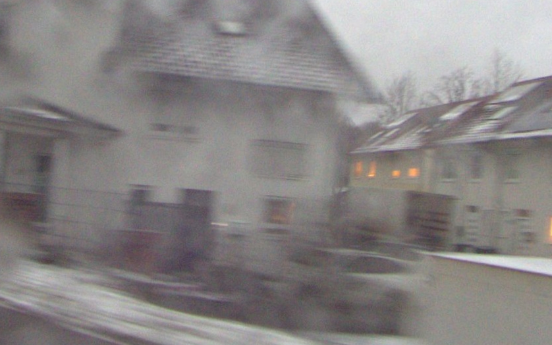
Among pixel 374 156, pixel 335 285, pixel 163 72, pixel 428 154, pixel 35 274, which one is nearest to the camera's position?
pixel 335 285

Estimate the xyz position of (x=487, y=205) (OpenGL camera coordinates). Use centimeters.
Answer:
(1070, -167, -3515)

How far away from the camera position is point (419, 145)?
4702cm

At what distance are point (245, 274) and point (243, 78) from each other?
41.8 feet

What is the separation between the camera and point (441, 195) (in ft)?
107

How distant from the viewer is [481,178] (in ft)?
117

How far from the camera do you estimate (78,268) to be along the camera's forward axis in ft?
26.0

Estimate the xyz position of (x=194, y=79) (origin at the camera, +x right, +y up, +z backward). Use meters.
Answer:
(-2.30, 2.48, -18.06)

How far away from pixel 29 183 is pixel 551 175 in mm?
23333

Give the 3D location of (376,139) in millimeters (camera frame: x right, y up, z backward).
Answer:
(8333, 2702, -56790)

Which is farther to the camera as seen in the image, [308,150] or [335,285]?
[308,150]

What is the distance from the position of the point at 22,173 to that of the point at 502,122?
2631 cm

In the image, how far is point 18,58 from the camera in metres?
17.4

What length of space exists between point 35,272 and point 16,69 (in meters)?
11.3

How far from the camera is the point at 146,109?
1860 cm

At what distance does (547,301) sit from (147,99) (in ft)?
43.0

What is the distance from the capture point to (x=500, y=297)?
28.3ft

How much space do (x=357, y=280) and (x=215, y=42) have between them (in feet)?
49.2

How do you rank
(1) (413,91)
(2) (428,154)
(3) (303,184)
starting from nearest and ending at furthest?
(3) (303,184) < (2) (428,154) < (1) (413,91)

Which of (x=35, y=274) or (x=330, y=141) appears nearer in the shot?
(x=35, y=274)

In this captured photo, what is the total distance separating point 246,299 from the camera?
6.98 m

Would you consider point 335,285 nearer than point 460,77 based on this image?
Yes

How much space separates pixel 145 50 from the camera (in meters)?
18.8
